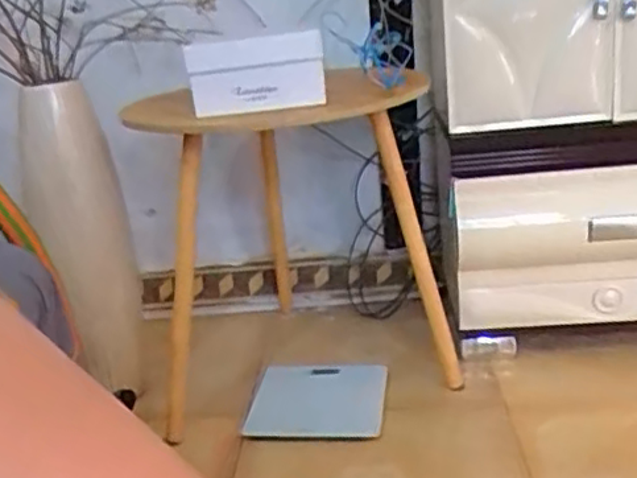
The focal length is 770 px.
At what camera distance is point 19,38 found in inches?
50.73

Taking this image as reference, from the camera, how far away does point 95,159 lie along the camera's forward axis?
1.358 m

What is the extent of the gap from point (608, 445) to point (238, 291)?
88.6cm

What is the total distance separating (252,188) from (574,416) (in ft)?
2.666

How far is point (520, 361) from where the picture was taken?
4.887 ft

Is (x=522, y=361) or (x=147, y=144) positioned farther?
(x=147, y=144)

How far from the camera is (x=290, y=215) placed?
1919 mm

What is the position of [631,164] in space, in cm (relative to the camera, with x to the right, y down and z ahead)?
(56.4, -13.5, 140.2)

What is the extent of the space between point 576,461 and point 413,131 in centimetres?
76.3

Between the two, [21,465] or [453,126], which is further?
[453,126]

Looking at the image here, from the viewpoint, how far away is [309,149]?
179.3 cm

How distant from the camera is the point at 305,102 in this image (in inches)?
46.50

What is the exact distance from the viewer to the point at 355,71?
1338 millimetres

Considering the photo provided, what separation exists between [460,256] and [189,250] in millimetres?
526

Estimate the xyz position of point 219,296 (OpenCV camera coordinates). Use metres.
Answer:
(-0.237, 0.137, 1.822)

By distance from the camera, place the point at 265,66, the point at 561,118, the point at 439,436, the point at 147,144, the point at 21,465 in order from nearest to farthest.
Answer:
the point at 21,465 < the point at 265,66 < the point at 561,118 < the point at 439,436 < the point at 147,144

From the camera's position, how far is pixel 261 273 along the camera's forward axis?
1.811m

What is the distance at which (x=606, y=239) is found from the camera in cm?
142.2

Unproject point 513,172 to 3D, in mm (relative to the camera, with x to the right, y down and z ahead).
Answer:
(353, -121, 1399)

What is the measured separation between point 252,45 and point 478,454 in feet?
2.788

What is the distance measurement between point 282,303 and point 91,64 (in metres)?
0.675

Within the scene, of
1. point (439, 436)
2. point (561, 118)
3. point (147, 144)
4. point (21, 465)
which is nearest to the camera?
point (21, 465)

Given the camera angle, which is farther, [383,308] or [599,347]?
[383,308]
